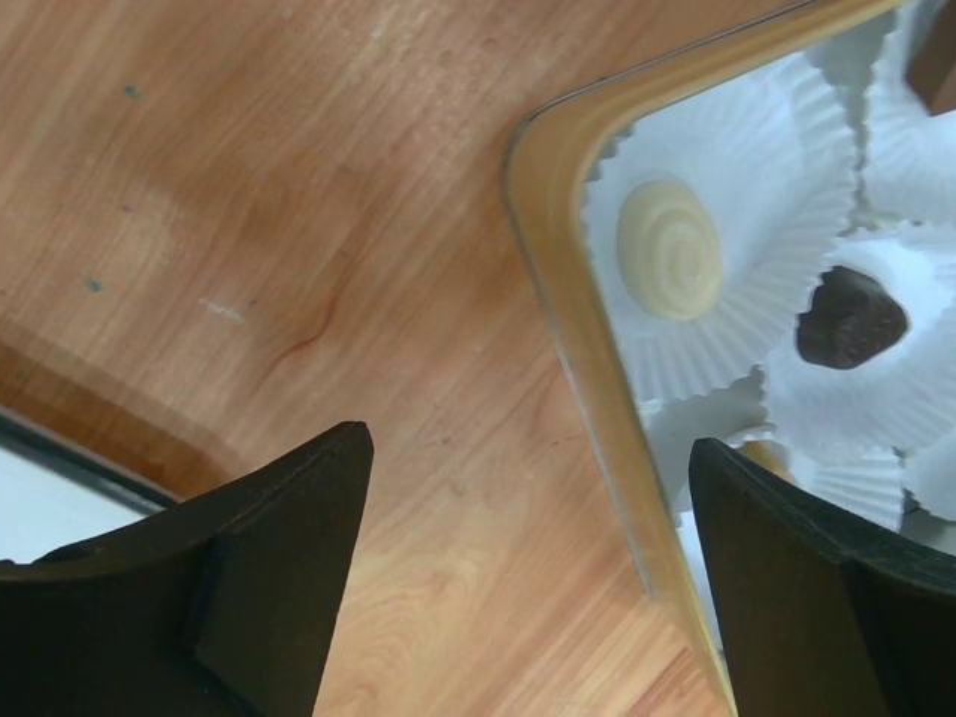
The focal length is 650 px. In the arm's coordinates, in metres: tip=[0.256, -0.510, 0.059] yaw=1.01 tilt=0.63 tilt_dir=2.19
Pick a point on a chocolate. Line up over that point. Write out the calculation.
Chocolate: at (852, 327)
Spot straight below the gripper: (492, 388)
Gap right in the picture ≈ 0.100 m
Gap up in the picture ≈ 0.019 m
Picture right, in the arm's axes = (cos(yaw), sin(yaw)) = (cos(1.01), sin(1.01)) = (0.532, 0.847)
Picture up, in the arm's axes = (-sin(yaw), cos(yaw)) = (-0.847, 0.532)
Move = gap right × picture right + gap up × picture up = 0.100 × (0.532, 0.847) + 0.019 × (-0.847, 0.532) = (0.037, 0.095) m
New position = tip + move = (0.256, -0.510) + (0.037, 0.095) = (0.293, -0.415) m
Distance to move = √(0.037² + 0.095²) = 0.102 m
Lined up already (within 0.02 m)? 0.102 ≥ 0.02, so no
